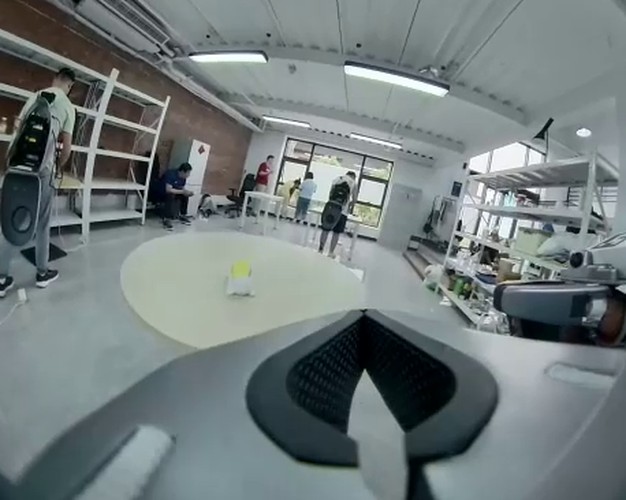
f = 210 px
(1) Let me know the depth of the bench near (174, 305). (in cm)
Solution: 55.5 centimetres
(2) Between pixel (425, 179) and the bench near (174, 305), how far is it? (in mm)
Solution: 5712 millimetres
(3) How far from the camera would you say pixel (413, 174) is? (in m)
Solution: 4.773 metres
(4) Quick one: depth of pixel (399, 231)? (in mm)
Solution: 5166 millimetres
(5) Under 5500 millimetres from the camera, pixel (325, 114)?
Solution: yes
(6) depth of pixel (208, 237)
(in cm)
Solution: 116.7 centimetres
